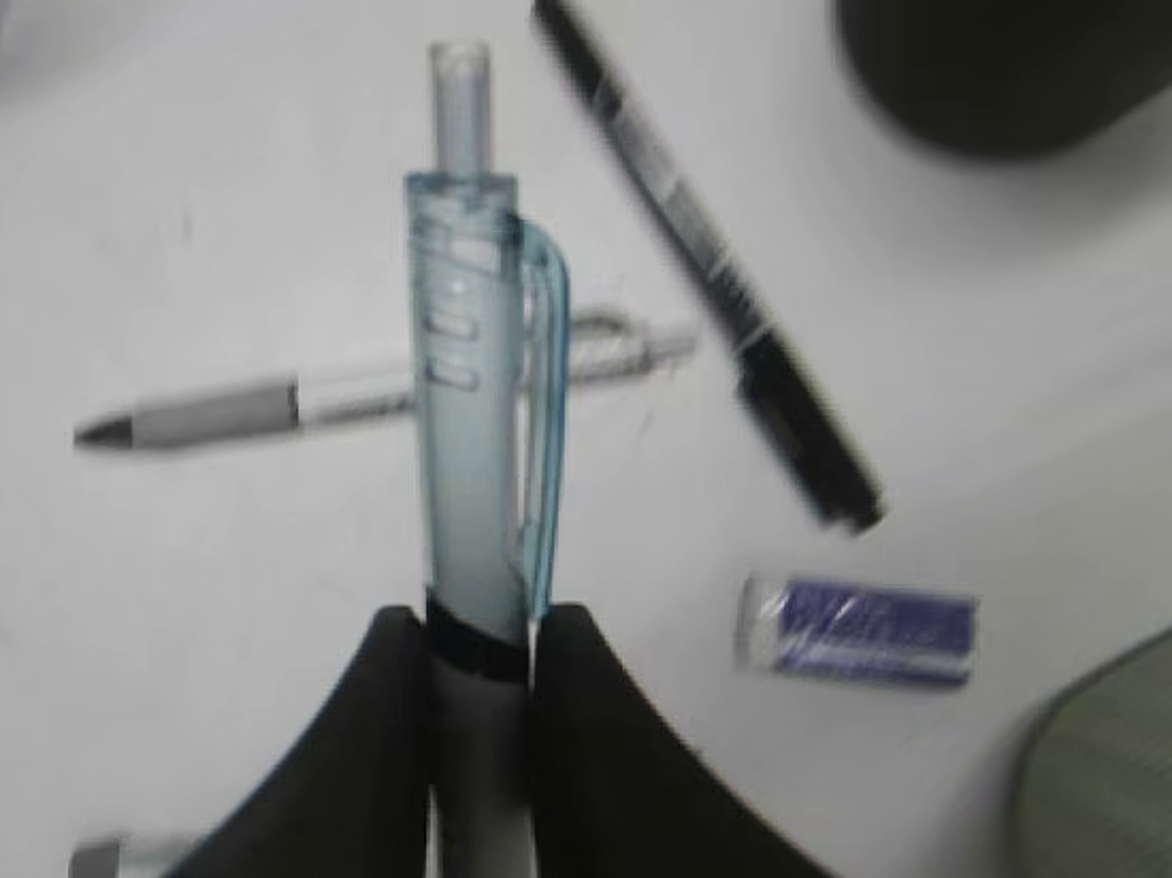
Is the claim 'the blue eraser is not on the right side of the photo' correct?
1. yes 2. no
2. no
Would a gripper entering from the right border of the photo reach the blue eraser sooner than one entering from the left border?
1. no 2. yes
2. yes
